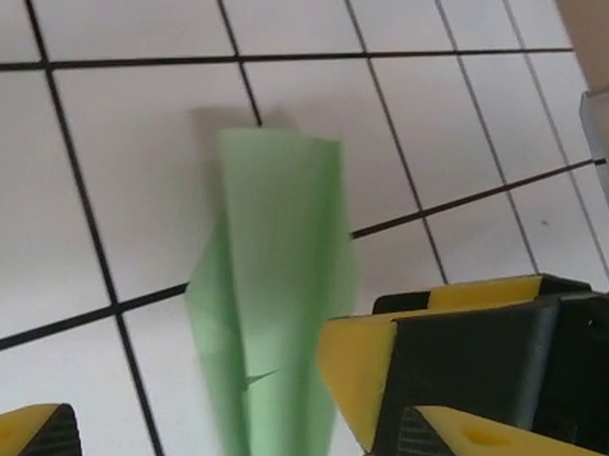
Sideways adjustment for the plane at pixel 272,334, in mm?
Just about 16 mm to the right.
Report the distance the plane at pixel 272,334 lies ahead of the fingertips along the gripper's heading. Answer in mm.
Approximately 146 mm.
